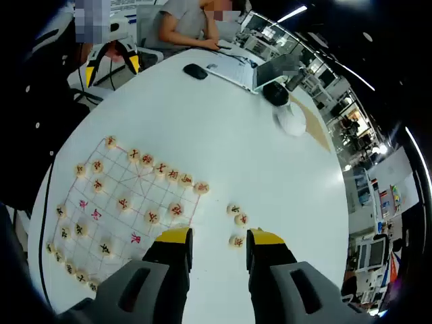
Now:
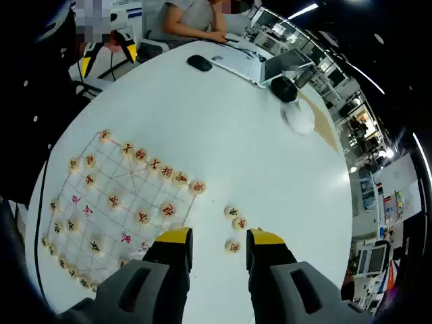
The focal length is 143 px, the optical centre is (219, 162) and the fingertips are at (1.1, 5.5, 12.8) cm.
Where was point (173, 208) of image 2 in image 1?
[181, 208]
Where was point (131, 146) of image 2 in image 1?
[138, 152]
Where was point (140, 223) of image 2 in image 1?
[150, 223]
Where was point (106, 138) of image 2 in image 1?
[112, 145]
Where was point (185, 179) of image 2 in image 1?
[190, 180]
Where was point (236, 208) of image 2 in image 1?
[237, 206]
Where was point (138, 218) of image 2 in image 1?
[148, 218]
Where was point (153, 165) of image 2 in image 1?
[160, 169]
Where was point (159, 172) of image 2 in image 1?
[166, 175]
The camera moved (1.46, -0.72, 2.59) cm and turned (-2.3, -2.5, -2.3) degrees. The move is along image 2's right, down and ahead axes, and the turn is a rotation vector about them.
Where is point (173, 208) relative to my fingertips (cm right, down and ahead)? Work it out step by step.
Same point in image 1: (181, 208)
Lens distortion: too large to triangulate
Depth by eye ≈ 21.5 cm
Right of the camera ≈ -7.5 cm
Down from the camera ≈ 7.5 cm
Offset = (right, down, depth) − fingertips = (-7.5, 7.5, 21.5) − (1.1, 5.5, 12.8) = (-8.6, 2.0, 8.7) cm
Between the fingers? no
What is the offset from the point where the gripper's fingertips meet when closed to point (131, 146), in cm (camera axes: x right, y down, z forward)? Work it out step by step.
Same point in image 1: (138, 152)
Lens distortion: too large to triangulate
Depth by eye ≈ 22.6 cm
Right of the camera ≈ -16.0 cm
Down from the camera ≈ -3.0 cm
Offset = (right, down, depth) − fingertips = (-16.0, -3.0, 22.6) − (1.1, 5.5, 12.8) = (-17.1, -8.5, 9.8) cm
Between the fingers? no
